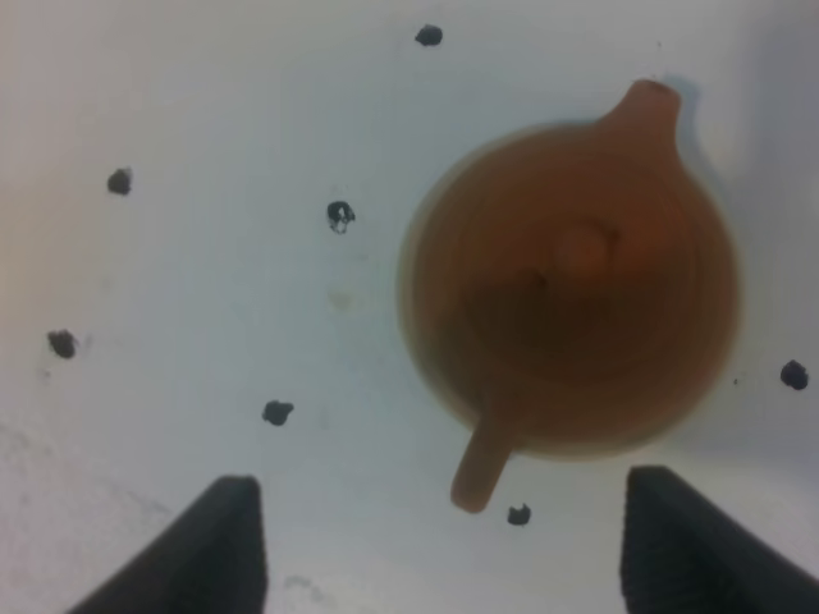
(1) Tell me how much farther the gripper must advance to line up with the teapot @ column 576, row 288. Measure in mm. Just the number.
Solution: 77
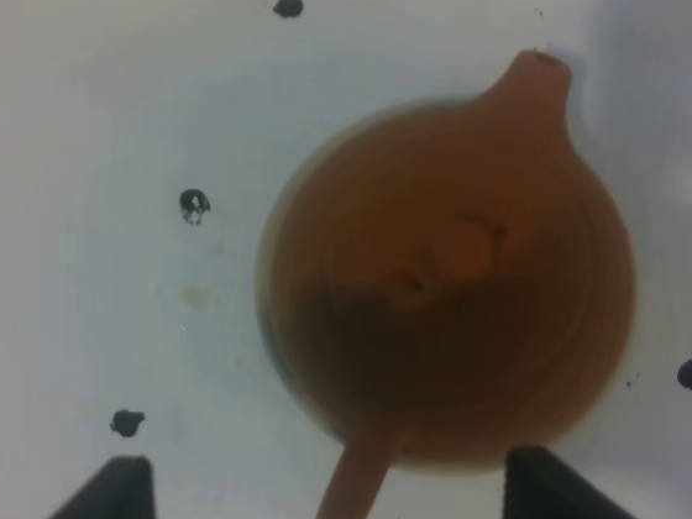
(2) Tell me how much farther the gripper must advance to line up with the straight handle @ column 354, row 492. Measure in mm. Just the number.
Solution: 39
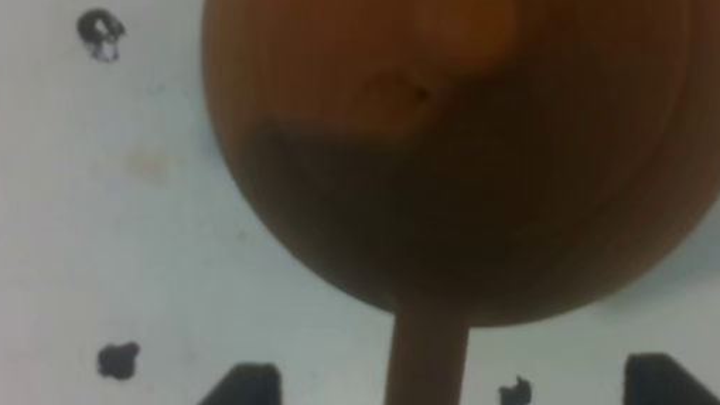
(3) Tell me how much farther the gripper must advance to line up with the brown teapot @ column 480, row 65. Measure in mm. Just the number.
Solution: 7
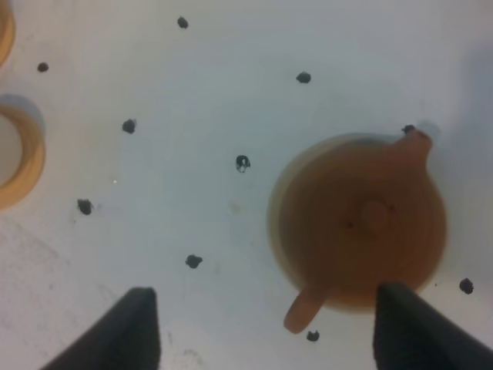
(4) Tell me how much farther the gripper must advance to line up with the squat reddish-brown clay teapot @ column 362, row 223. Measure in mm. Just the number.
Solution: 102
